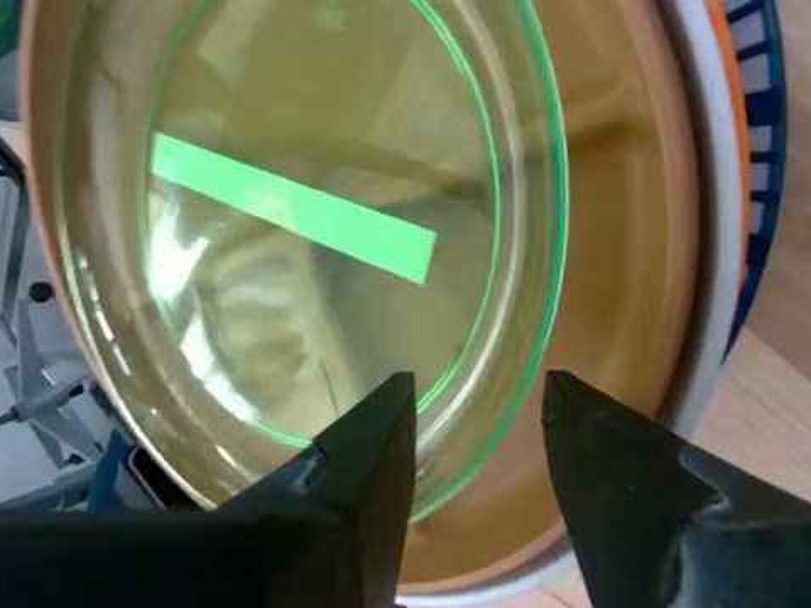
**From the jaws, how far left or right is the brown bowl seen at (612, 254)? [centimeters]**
2.3 cm to the right

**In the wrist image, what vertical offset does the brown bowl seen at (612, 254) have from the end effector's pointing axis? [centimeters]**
2.9 cm up

